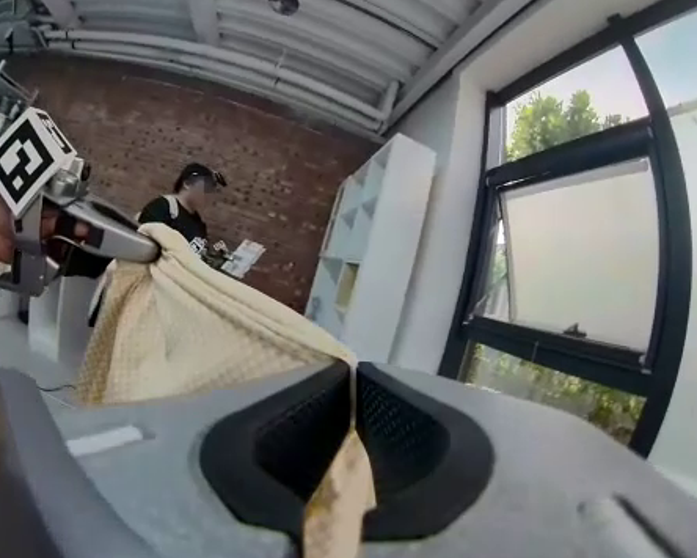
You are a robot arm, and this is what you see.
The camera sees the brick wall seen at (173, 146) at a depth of 153.5 centimeters.
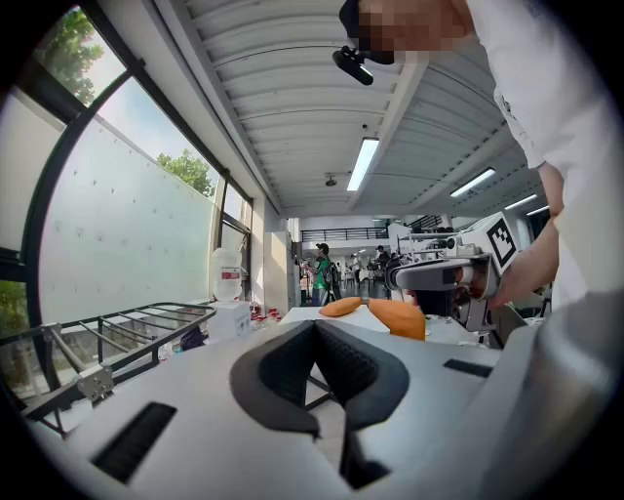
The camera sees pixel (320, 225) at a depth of 467.7 centimeters.
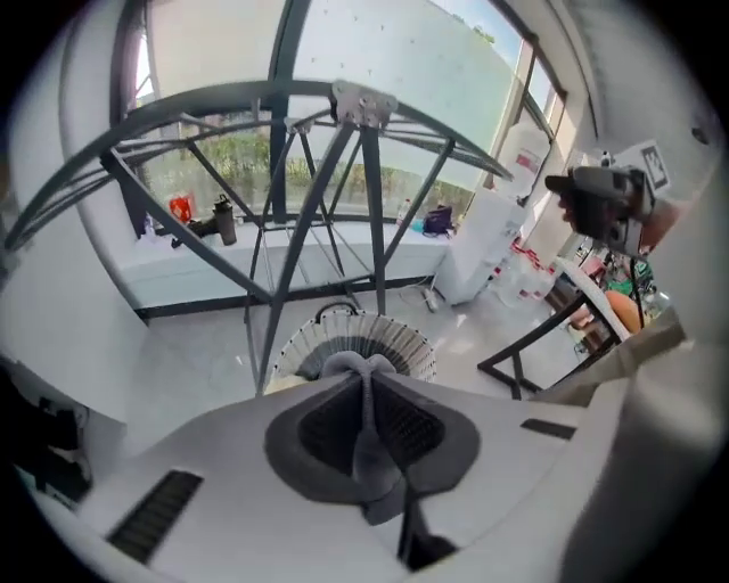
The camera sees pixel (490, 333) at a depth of 113.6 centimeters.
